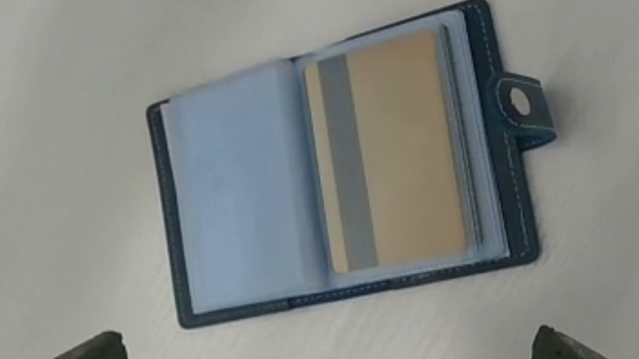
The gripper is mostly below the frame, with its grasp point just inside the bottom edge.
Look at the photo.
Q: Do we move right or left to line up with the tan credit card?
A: right
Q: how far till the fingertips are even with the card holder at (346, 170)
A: around 4.9 inches
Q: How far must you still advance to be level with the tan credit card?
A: around 4.3 inches
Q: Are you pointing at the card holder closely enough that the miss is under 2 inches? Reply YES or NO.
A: NO
